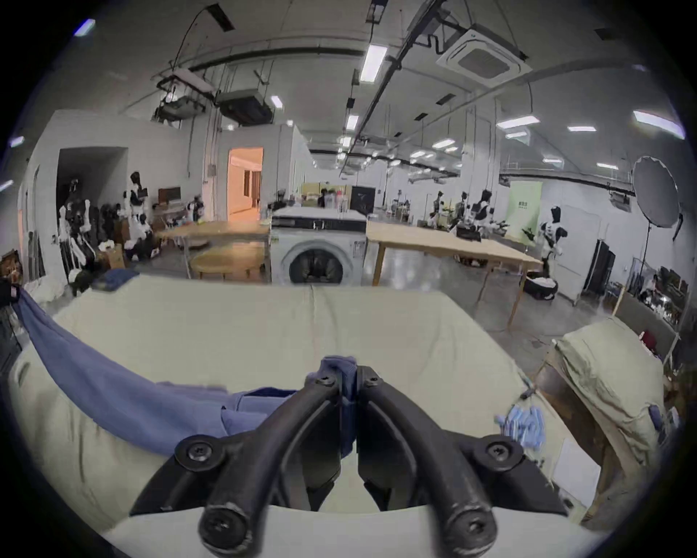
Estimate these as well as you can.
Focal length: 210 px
Prompt: Tell me how much more distant the surface at (437, 278) is than the surface at (174, 231). In m, please.
Response: About 1.7 metres

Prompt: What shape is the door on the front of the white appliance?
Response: Round

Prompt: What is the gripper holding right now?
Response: It is pinching part of a blue cloth between its fingers.

Prompt: Is the surface at (457, 209) farther from the camera than the surface at (285, 101), or is it the other way around?
Response: The surface at (285, 101)

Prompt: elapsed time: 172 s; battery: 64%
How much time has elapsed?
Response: 172 s

Prompt: How far does the camera sit from the surface at (452, 157)? In m, please.
Response: About 7.1 metres

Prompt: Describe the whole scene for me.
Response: A black gripper works over a wide surface covered in pale cloth, with blue fabric stretched off to the left. Behind it are a white front-loading washing machine and wooden tables. The room is a large, brightly lit workshop with several robots standing around and pipes running along the ceiling.

Prompt: How far away from the viewer does the washing machine seen at (318, 246) sit? In m, please.
Response: About 1.2 metres

